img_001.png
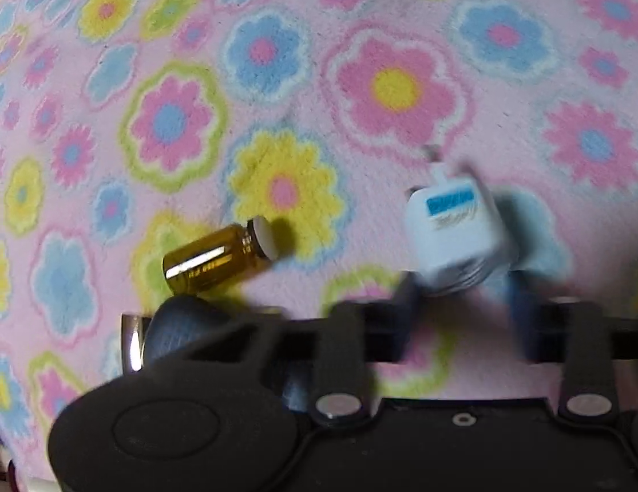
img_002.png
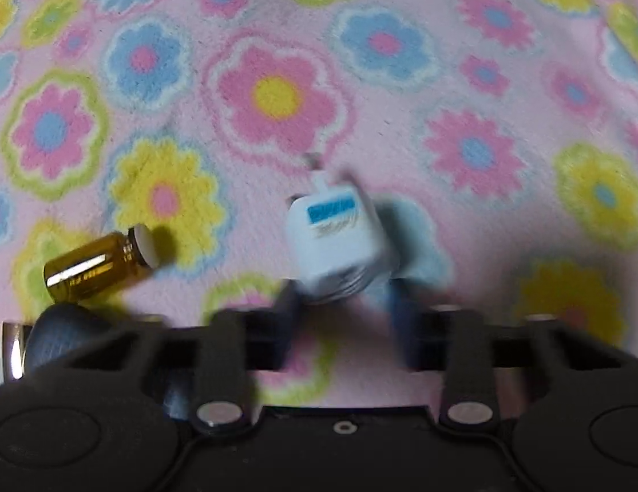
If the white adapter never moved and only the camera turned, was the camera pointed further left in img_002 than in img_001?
No
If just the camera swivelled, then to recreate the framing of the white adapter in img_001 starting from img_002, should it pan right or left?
Left
